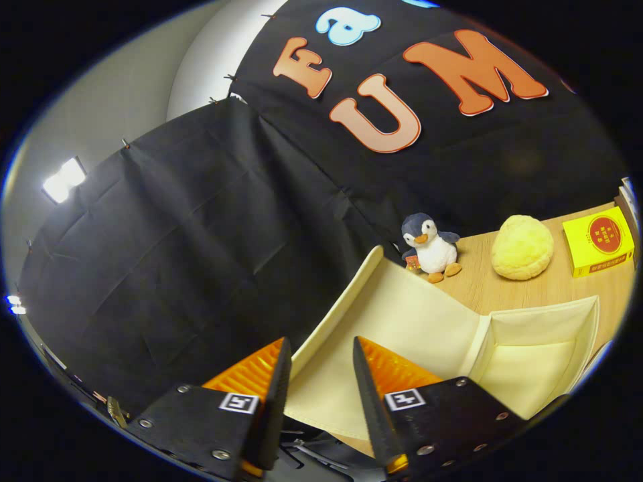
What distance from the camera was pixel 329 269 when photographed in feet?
3.273

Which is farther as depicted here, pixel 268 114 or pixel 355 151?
pixel 268 114

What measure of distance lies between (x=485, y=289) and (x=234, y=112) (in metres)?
1.404

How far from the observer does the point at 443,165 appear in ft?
2.095

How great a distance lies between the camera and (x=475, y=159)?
0.531 meters

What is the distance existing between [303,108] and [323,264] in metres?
0.836

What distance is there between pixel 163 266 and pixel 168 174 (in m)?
0.445

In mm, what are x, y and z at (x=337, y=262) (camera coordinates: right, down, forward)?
(78, 117, 1027)

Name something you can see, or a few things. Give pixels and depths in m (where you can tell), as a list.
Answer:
- penguin plush [431, 246]: 0.564 m
- wooden table [506, 291]
- cream storage box [546, 348]
- black cloth booth wall [184, 254]: 0.708 m

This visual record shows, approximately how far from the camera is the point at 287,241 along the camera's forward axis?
930 millimetres

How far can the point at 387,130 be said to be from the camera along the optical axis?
681 mm

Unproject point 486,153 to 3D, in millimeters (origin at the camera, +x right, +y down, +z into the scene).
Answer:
(513, -320, 486)

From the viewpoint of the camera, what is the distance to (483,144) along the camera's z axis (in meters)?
0.472

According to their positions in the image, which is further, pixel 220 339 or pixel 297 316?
pixel 297 316

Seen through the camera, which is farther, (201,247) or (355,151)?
(355,151)

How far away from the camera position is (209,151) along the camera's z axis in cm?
84.9

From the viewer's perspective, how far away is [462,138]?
0.513m

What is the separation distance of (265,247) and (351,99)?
2.494ft
